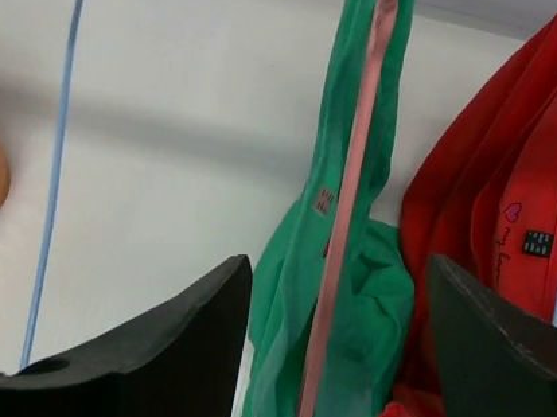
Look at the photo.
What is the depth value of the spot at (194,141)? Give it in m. That's 0.598 m.
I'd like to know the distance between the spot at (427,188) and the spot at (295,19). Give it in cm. That's roughly 27.9 cm.
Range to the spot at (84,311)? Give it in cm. 54.7 cm, roughly.
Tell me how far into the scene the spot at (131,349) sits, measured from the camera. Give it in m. 0.086 m from the camera.
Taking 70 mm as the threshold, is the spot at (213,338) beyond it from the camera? yes
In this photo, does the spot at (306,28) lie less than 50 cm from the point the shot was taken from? no
